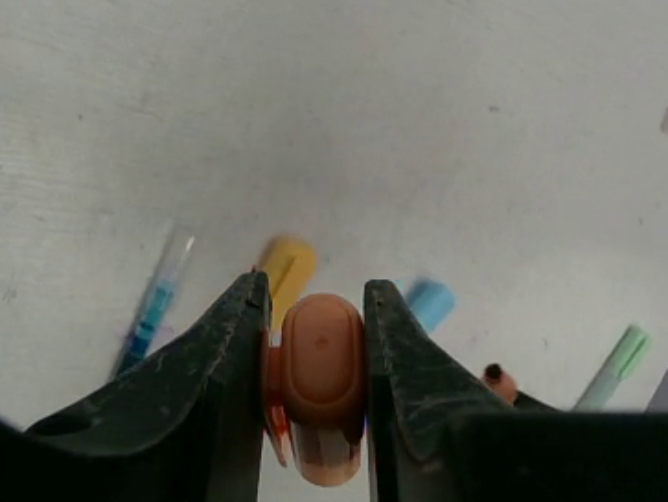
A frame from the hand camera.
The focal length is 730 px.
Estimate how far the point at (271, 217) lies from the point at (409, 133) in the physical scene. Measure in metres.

0.089

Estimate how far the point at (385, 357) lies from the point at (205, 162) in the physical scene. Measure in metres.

0.236

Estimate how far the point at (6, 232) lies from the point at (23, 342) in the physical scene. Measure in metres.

0.054

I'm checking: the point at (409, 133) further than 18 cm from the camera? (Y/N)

Y

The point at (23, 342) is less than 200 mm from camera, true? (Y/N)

N

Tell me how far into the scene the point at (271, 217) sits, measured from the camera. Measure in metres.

0.357

